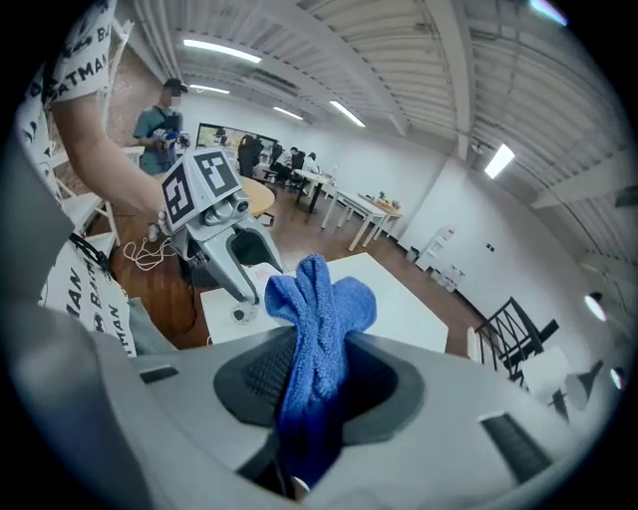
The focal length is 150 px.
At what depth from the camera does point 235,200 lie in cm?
16.9

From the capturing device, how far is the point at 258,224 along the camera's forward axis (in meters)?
0.231

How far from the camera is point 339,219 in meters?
3.626

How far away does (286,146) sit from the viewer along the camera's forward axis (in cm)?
513.7

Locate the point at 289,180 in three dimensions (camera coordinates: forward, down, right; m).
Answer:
(4.058, -2.047, -0.885)

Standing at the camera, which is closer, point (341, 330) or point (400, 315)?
point (341, 330)

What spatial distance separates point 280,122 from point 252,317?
6610mm

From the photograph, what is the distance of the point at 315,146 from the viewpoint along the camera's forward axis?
15.981 feet

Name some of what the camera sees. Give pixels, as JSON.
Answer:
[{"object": "person", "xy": [161, 124]}]

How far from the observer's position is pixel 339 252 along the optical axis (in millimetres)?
2434

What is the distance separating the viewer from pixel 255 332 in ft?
1.009

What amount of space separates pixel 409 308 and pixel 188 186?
2.513ft

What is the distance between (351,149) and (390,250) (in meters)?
3.303

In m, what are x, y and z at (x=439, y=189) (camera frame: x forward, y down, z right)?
(2.758, -1.413, 2.720)

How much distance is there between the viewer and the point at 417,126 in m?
2.717

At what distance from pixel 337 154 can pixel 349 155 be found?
46.1 centimetres

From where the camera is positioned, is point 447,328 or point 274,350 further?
point 447,328

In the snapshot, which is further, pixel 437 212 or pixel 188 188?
pixel 437 212
